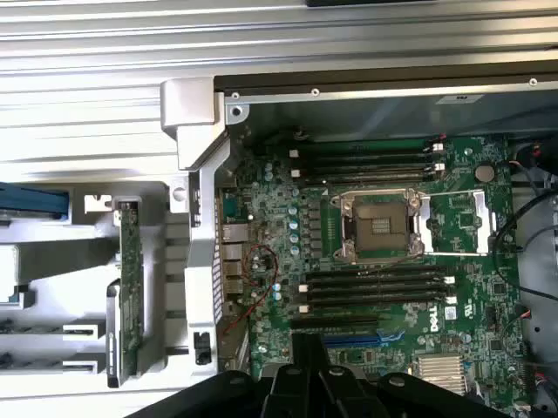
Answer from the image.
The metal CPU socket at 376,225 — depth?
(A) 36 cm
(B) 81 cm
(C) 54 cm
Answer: A
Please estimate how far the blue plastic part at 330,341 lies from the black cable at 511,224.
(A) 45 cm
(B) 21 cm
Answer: B
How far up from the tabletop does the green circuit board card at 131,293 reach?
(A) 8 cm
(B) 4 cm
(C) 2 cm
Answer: A
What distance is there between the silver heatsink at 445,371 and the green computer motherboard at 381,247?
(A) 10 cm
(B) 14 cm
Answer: B
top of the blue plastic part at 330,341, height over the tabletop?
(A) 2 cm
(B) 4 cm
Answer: A
